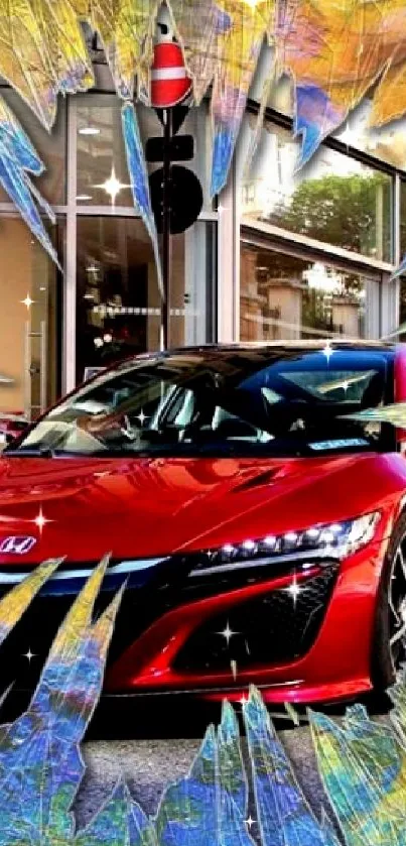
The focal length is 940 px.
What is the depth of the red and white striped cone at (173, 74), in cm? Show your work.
Edges: (168, 40), (168, 108)
Physical size: about 25.8 cm
Size in pixels = 108 - 40 = 68 px
Distance from the camera = focal length * physical size / size in pixels = 940 * 25.8 / 68 = 356.6 cm
